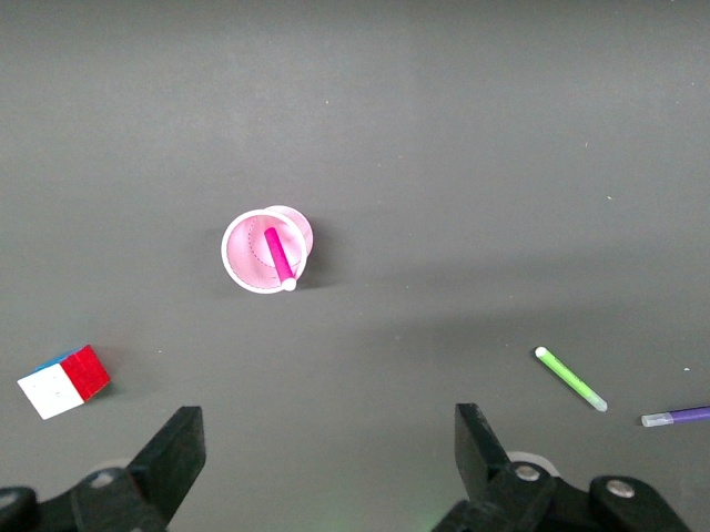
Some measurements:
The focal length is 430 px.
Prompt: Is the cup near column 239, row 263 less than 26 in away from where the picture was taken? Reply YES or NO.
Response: YES

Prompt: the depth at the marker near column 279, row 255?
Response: 45.9 cm

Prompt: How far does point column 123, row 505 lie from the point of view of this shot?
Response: 9.2 cm

